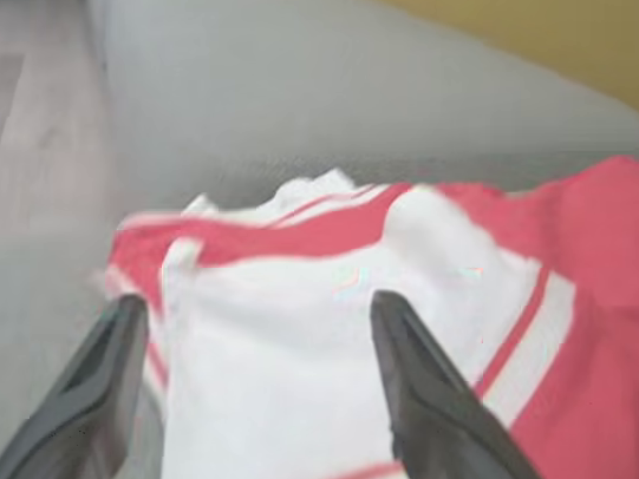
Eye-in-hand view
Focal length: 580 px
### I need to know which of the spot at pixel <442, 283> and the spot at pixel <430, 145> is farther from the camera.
The spot at pixel <430, 145>.

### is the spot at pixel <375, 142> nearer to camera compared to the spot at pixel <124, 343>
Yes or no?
No.

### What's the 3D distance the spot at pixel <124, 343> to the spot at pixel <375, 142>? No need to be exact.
45 centimeters.

